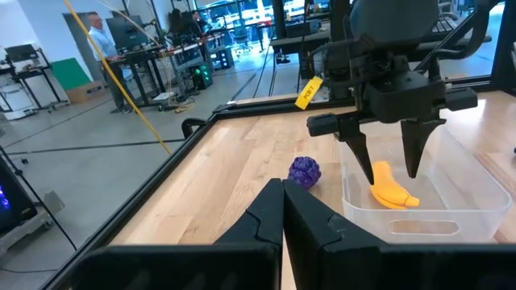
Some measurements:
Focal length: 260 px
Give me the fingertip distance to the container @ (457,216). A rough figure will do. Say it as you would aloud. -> Two hundred three millimetres.
